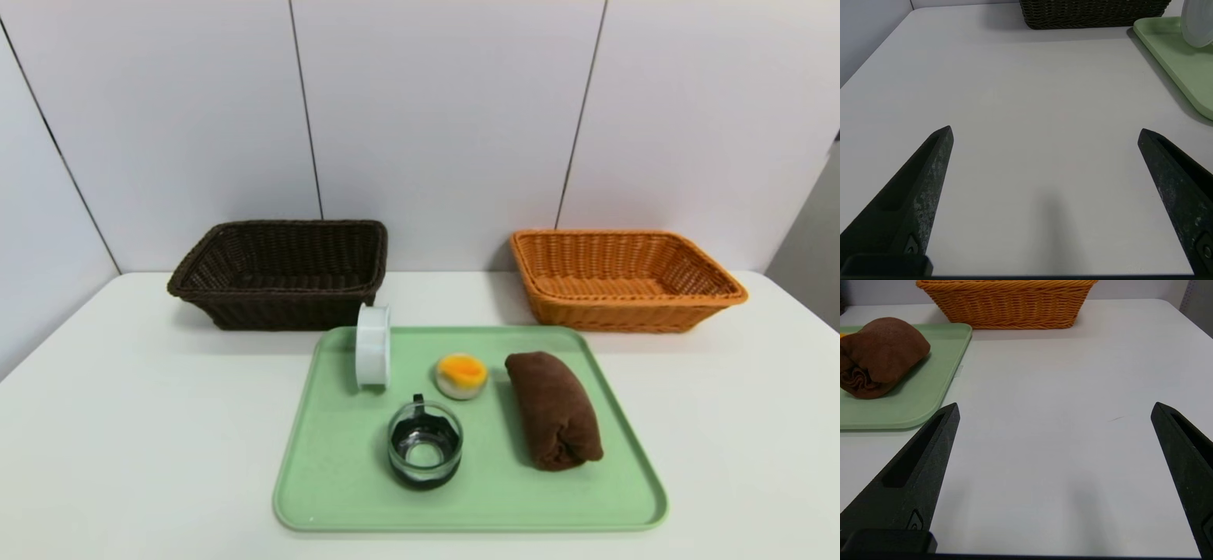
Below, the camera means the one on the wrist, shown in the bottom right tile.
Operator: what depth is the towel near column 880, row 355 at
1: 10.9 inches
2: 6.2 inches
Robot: 1
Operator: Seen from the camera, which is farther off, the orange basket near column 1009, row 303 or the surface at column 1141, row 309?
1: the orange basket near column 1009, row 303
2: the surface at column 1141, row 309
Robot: 2
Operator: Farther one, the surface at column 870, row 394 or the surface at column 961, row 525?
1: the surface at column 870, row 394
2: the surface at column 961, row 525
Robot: 1
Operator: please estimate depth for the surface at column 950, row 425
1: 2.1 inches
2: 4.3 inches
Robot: 2
